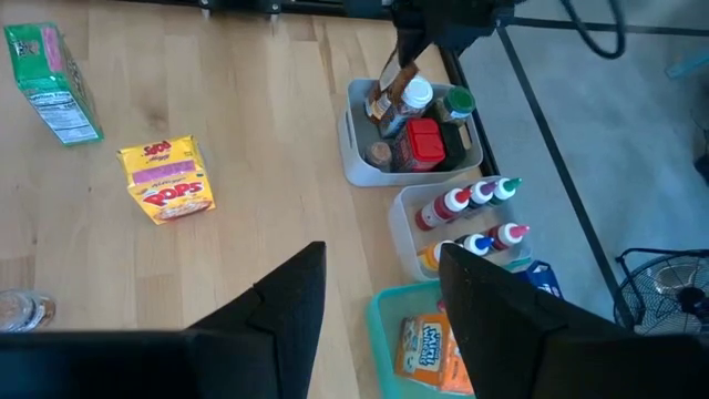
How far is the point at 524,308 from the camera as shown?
6.6 centimetres

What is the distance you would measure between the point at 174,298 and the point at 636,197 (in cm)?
235.0

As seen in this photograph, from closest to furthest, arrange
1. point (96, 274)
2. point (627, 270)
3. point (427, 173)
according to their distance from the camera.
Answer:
point (96, 274) < point (427, 173) < point (627, 270)

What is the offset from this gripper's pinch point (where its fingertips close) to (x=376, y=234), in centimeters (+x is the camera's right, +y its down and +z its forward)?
(2.2, 3.4, 40.8)

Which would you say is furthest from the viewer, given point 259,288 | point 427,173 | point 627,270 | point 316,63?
point 627,270

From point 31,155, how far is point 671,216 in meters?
2.67

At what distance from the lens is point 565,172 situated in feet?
6.14

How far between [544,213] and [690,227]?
1.01 meters

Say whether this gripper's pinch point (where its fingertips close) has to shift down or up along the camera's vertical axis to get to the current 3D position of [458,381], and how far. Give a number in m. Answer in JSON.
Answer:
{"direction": "down", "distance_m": 0.165}

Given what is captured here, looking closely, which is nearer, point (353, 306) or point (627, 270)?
point (353, 306)

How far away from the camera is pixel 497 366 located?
0.07 m

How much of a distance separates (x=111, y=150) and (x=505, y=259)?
21.49 inches

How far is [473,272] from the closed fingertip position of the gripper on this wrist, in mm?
31

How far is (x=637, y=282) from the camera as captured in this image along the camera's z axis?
161.0 centimetres

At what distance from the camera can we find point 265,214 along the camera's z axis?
0.48 meters

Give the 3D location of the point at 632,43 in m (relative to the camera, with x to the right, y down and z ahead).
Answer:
(1.953, -1.075, 2.494)

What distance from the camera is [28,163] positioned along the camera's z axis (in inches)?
16.48

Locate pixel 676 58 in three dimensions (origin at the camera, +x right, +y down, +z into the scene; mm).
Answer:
(2340, -1007, 2584)

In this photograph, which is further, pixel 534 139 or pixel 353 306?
pixel 534 139

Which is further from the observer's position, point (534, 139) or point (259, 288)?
point (534, 139)

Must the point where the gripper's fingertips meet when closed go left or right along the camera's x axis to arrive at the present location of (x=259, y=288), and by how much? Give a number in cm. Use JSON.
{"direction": "left", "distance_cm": 3.0}

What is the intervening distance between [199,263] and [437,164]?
13.44 inches

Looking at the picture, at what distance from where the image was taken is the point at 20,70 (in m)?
0.33

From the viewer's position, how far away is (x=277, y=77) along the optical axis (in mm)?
561

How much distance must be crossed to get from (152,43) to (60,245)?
11.97 inches

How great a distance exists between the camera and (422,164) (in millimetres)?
496

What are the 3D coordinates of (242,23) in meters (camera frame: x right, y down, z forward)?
(-0.179, -0.280, 0.577)
